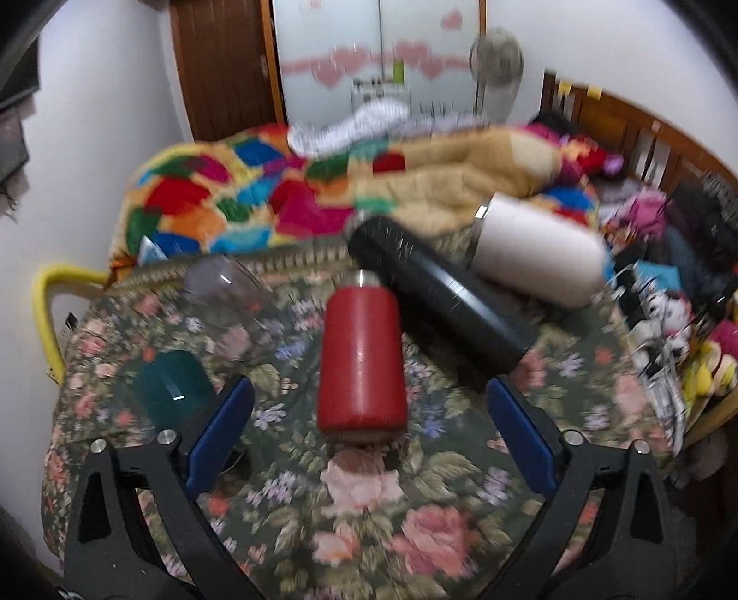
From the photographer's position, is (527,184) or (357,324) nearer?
(357,324)

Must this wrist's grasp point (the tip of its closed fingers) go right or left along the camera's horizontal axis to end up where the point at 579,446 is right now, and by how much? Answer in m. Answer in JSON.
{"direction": "right", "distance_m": 0.062}

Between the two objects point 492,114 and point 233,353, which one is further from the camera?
point 492,114

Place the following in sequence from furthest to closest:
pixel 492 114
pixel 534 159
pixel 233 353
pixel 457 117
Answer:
1. pixel 492 114
2. pixel 457 117
3. pixel 534 159
4. pixel 233 353

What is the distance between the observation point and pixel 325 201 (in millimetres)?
573

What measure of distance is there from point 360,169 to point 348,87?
1457 millimetres

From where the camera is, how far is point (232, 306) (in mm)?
209

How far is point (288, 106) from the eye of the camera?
5.191 ft

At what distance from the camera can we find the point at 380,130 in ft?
2.272

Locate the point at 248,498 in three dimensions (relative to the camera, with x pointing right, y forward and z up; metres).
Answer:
(-0.092, 0.161, -0.152)

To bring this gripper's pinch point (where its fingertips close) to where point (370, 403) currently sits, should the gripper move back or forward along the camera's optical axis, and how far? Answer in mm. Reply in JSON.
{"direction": "forward", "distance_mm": 30}

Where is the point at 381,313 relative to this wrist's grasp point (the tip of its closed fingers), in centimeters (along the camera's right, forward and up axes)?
(0.9, 7.5, 2.4)

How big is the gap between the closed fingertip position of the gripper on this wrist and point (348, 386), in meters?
0.044

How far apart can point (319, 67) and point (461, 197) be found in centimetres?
168.4

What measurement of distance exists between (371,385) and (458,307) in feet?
0.270

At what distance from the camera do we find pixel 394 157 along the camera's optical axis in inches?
25.09

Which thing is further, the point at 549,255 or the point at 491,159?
the point at 491,159

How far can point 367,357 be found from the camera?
0.593 ft

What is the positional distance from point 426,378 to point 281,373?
4.81 inches

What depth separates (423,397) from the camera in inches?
8.28

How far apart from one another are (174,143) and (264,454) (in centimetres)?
268.8

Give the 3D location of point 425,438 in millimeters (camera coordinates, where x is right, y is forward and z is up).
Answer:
(42, 189, -104)

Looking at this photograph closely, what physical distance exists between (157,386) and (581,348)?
0.370 m

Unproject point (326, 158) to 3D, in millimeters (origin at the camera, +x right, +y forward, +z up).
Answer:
(-116, 688, 371)

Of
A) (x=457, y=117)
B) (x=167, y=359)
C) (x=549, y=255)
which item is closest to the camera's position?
(x=167, y=359)

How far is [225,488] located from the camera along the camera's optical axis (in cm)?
16.4

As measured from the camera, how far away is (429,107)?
1720mm
